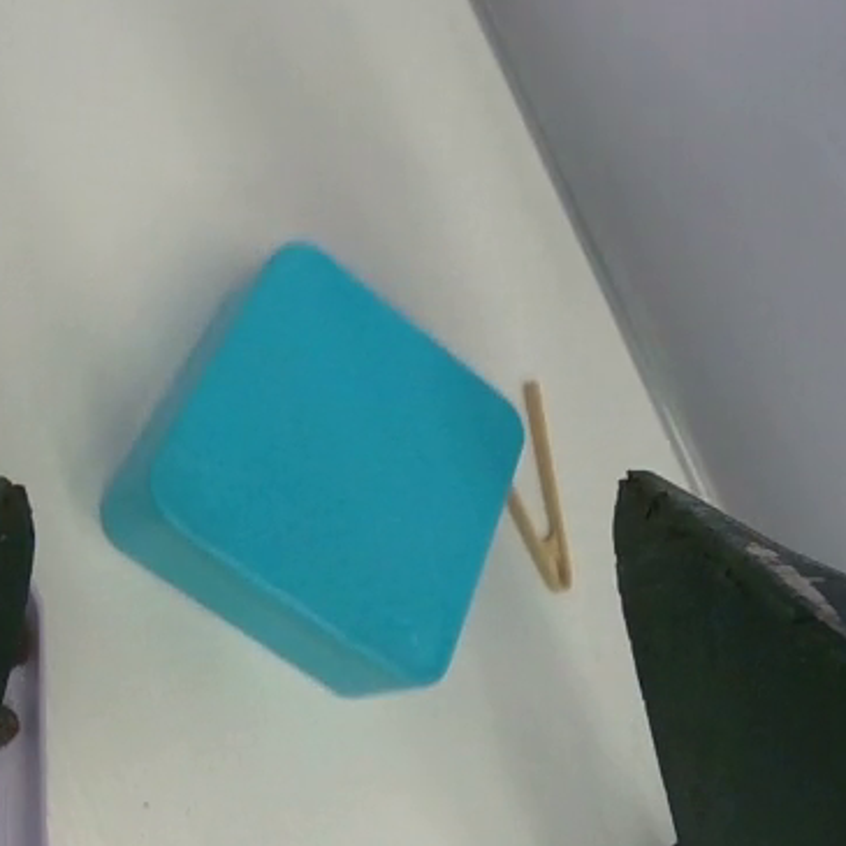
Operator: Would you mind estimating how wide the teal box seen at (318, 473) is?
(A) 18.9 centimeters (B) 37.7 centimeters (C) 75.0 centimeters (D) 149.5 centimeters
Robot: A
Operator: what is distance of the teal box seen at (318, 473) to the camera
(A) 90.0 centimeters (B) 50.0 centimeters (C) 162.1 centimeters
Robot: B
